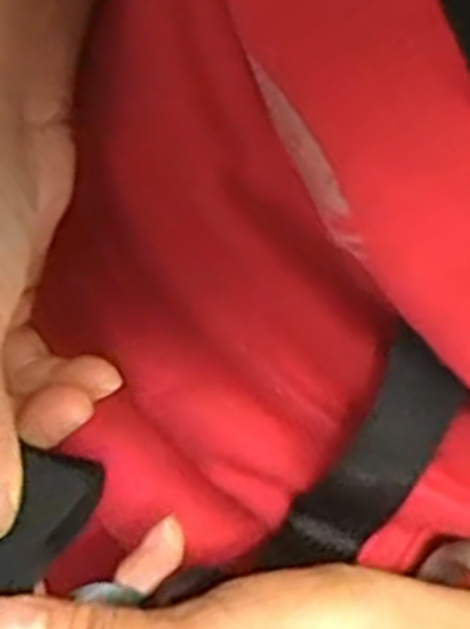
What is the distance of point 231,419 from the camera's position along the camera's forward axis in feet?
1.01

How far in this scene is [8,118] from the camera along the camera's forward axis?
0.876ft

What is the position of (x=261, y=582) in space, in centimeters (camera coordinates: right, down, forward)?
(0.7, 6.8, 26.7)

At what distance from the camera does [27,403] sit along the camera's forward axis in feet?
0.97

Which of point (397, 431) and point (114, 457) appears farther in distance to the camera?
point (114, 457)

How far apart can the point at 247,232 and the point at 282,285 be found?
0.68 inches

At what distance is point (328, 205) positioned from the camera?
208 millimetres

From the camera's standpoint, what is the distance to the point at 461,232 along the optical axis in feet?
0.66

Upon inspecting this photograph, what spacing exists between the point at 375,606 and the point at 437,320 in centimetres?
8.9

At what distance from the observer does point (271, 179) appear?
0.26 meters

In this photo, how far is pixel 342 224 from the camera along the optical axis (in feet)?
0.68

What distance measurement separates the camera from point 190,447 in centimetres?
32.2

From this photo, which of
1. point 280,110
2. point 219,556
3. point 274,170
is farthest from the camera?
point 219,556

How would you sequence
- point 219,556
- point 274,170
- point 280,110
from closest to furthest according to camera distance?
point 280,110 < point 274,170 < point 219,556

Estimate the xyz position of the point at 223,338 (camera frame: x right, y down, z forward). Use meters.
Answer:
(-0.003, 0.007, 0.297)

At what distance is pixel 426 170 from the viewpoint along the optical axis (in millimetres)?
199

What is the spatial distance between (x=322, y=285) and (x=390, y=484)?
0.06m

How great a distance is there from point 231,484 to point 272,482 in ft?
0.05

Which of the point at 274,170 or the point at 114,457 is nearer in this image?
the point at 274,170

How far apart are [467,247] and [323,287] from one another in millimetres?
70

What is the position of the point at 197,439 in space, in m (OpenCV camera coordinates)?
(-0.012, 0.038, 0.319)

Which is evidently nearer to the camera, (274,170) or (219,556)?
(274,170)

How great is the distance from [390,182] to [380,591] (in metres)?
0.12
